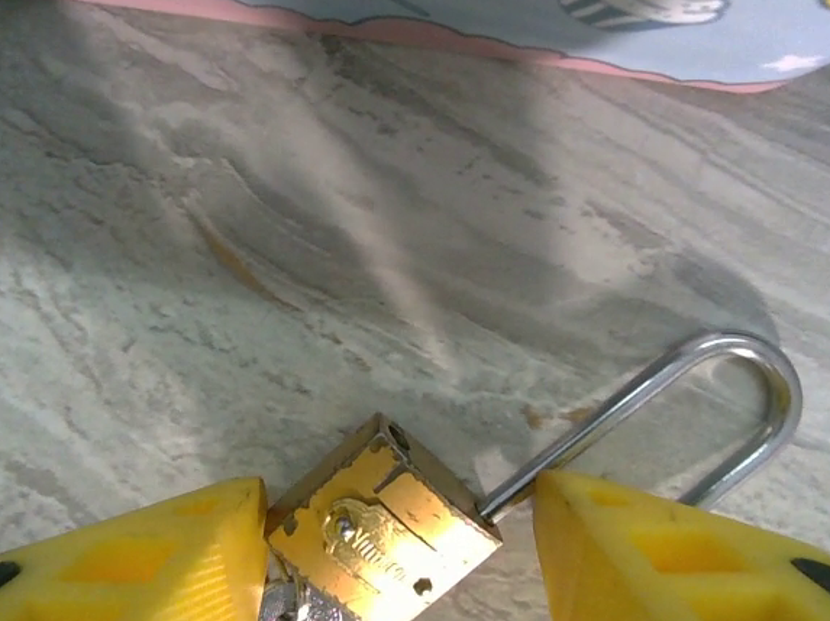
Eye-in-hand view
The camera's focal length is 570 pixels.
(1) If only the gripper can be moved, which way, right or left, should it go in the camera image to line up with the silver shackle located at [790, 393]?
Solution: right
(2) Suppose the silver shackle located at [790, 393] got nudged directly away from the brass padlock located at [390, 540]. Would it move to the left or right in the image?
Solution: right
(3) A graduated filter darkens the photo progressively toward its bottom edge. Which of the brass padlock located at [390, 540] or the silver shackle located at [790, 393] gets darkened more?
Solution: the brass padlock
